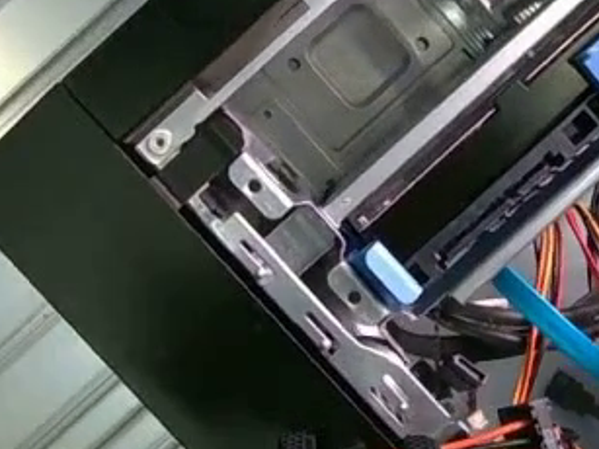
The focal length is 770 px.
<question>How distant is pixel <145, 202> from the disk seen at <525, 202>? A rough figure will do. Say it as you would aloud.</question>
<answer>four inches</answer>
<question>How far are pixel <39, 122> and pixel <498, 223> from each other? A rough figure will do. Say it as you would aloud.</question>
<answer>five inches</answer>
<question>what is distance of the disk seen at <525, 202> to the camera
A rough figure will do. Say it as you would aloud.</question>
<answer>eight inches</answer>
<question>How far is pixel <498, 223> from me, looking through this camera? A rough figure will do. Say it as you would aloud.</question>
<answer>eight inches</answer>
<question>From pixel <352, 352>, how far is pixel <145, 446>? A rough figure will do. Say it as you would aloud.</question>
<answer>eight inches</answer>
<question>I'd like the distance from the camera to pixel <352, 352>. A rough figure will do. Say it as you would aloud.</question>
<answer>seven inches</answer>
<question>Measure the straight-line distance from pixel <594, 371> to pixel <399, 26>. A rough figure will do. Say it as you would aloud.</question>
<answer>seven inches</answer>
